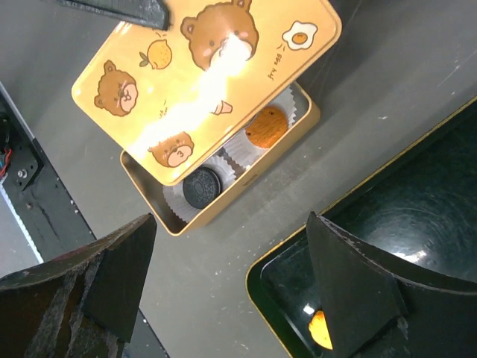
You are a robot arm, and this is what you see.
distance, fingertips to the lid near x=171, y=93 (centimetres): 12.6
